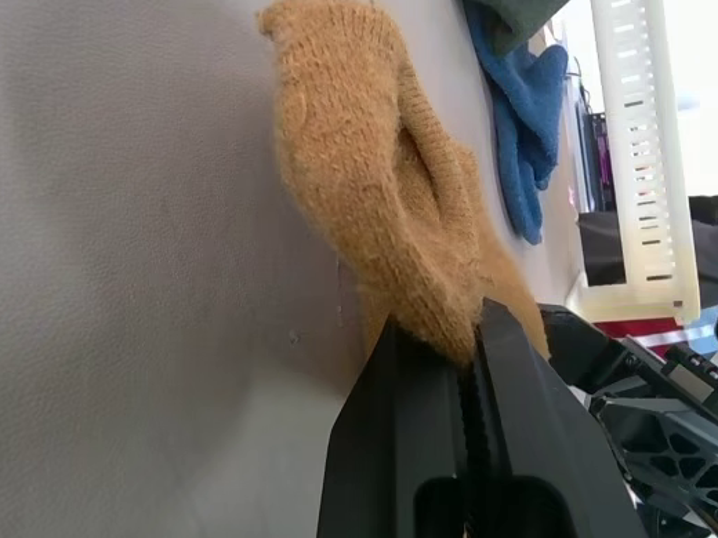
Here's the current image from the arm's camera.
Depth-wise, of point (198, 215) and point (453, 25), the nearer is point (198, 215).
Point (478, 407) has a depth from the camera of 0.07 m.
The depth of point (521, 386) is 0.07 m.
The estimated depth of point (449, 411) from the camera is 0.06 m.
